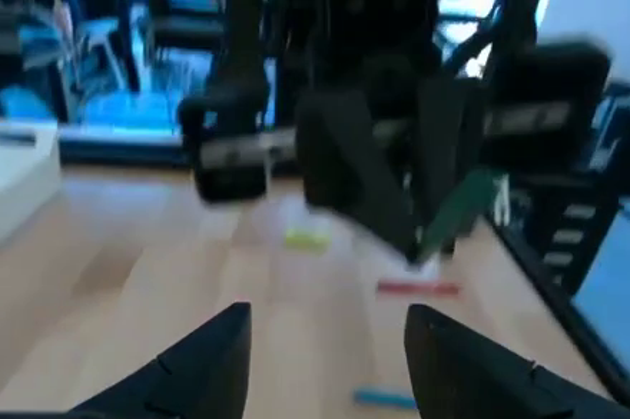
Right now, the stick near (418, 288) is fifteen inches from the gripper tips.
